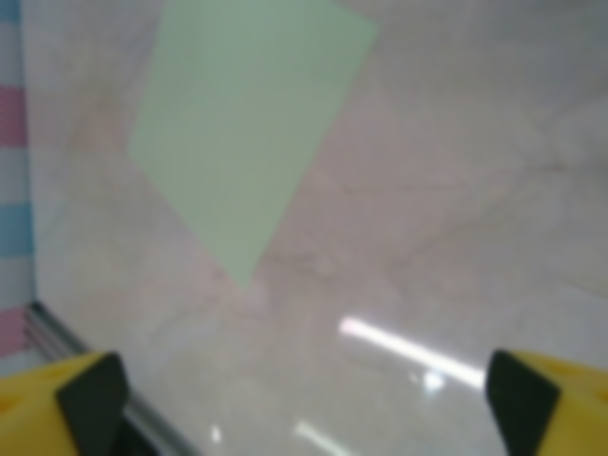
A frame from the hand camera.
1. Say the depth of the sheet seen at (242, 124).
Approximately 255 millimeters
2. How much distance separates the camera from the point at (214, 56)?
Approximately 265 millimeters
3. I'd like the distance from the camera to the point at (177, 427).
Approximately 357 millimeters
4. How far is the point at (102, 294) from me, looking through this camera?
Approximately 428 millimeters
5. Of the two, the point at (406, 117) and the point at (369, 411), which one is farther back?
The point at (369, 411)
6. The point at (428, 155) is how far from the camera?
Approximately 179 millimeters
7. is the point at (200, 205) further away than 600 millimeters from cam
No
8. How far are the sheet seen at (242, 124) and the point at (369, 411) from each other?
Approximately 199 millimeters
